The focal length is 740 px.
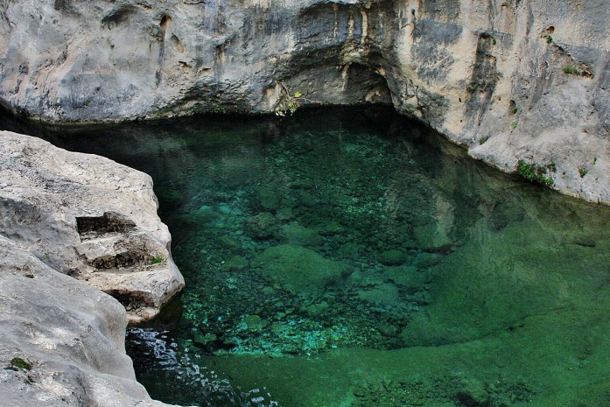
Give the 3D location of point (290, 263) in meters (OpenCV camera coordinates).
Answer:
(-0.20, 0.84, 10.40)

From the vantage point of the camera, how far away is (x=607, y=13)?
11.6m

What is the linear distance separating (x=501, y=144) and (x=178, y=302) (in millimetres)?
6901

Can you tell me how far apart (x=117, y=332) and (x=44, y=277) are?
37.2 inches

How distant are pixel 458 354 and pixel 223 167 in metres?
6.80

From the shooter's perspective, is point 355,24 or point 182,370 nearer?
point 182,370

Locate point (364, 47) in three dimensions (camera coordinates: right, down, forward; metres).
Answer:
(1.24, -3.25, 15.46)

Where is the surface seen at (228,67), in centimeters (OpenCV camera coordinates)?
(-162, -289, 1563)

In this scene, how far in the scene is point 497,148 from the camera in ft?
44.2

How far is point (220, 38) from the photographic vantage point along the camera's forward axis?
50.3 feet

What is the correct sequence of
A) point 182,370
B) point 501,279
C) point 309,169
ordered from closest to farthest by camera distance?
point 182,370, point 501,279, point 309,169

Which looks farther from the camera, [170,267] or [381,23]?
[381,23]

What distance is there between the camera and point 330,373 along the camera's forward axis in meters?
8.16

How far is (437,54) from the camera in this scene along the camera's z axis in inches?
554

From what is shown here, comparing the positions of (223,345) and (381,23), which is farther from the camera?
(381,23)

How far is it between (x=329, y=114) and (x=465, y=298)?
296 inches

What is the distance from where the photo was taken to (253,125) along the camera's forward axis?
15.9 meters

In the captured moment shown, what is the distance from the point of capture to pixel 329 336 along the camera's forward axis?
8836mm

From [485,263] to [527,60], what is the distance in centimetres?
421

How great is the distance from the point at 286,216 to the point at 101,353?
5565 millimetres

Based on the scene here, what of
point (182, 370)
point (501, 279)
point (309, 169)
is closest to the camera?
point (182, 370)

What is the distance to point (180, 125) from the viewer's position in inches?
629

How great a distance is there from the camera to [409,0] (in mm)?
14013
